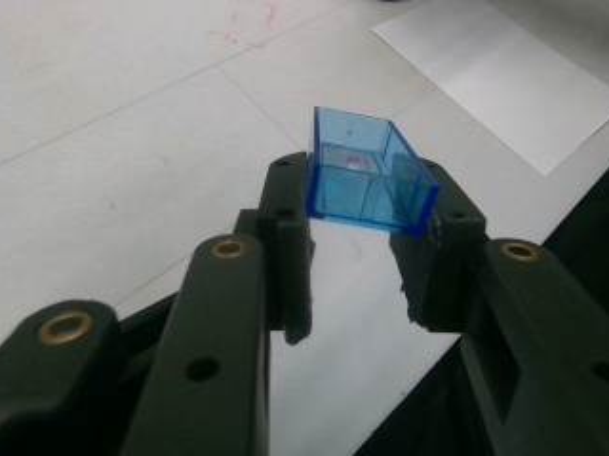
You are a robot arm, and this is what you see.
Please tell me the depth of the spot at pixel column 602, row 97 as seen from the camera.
~27.2 centimetres
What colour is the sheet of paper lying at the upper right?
White
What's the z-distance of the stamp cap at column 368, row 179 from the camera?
~8.8 centimetres
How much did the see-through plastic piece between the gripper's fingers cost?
Can't tell from the photo
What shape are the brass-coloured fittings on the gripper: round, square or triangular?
Round
